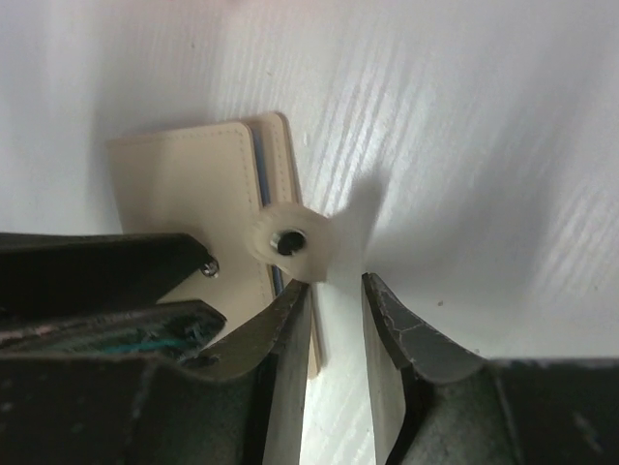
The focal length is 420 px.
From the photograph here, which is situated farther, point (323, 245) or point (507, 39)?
point (323, 245)

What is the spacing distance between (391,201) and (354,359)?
2.51 inches

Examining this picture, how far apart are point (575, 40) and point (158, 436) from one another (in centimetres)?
12.8

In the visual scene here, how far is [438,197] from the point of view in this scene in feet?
0.431

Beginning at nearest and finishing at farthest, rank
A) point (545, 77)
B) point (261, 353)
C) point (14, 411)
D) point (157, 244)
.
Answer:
1. point (14, 411)
2. point (261, 353)
3. point (545, 77)
4. point (157, 244)

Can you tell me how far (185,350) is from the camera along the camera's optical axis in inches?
5.00

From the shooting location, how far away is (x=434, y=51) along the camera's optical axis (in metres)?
0.122

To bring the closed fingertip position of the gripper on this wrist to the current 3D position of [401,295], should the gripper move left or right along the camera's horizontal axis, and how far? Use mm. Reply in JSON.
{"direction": "right", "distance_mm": 23}

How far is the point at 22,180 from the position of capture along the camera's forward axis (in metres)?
0.221

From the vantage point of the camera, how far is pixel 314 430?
0.178 m

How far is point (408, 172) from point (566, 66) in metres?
0.052

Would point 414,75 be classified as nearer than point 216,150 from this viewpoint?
Yes

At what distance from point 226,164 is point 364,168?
51 millimetres

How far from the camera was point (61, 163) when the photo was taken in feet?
0.673

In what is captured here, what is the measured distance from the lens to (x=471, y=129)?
122 mm

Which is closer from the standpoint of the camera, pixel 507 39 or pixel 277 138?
pixel 507 39

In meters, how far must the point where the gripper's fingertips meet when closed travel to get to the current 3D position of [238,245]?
0.039

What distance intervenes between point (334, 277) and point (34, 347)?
0.091 metres

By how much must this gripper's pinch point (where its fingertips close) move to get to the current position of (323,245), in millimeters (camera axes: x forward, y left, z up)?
(3, 4, 13)

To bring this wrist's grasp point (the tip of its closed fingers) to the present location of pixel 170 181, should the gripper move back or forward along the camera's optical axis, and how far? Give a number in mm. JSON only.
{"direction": "forward", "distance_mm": 20}

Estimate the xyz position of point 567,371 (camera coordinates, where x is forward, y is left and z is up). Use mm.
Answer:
(32, -21, -11)

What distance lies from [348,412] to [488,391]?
0.475 ft

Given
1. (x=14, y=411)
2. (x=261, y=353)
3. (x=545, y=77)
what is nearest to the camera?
(x=14, y=411)

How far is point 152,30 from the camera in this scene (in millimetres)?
164

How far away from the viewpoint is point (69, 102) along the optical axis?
19.3 centimetres

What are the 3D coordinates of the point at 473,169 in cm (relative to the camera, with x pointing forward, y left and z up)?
(12.5, -5.0, 1.9)

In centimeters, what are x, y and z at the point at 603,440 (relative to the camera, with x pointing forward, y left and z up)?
(2.9, -2.1, -1.5)
